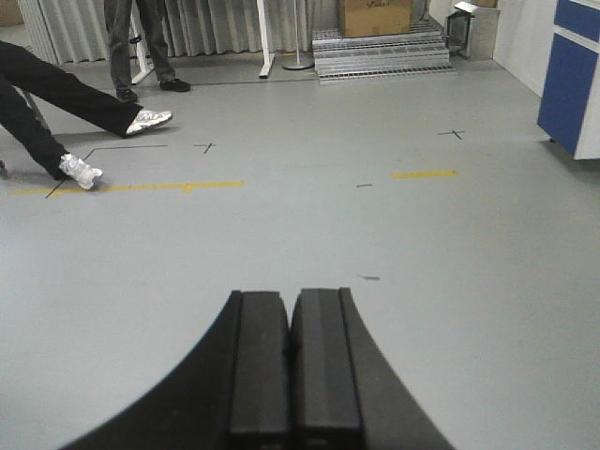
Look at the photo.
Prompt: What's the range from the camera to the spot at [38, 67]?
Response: about 94.8 inches

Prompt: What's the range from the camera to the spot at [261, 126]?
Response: about 104.7 inches

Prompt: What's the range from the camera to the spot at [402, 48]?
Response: about 132.9 inches

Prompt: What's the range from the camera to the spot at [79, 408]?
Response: about 44.9 inches

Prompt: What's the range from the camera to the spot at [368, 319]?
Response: about 51.5 inches

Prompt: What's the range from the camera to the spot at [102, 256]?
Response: about 66.2 inches

